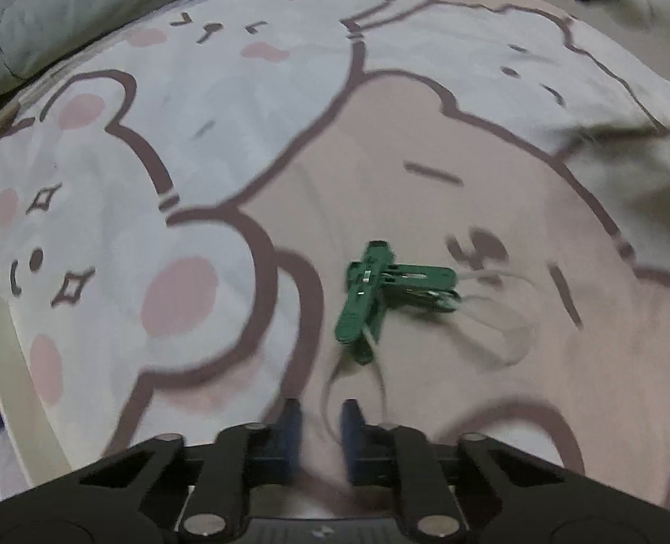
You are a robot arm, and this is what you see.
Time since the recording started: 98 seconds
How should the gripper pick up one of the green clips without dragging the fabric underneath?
Grip its body gently, then lift straight up
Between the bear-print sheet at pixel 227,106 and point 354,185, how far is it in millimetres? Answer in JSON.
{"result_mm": 128}
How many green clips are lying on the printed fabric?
There are two green clips.
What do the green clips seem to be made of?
Plastic, with metal parts
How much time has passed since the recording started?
98 seconds have passed since the recording started.
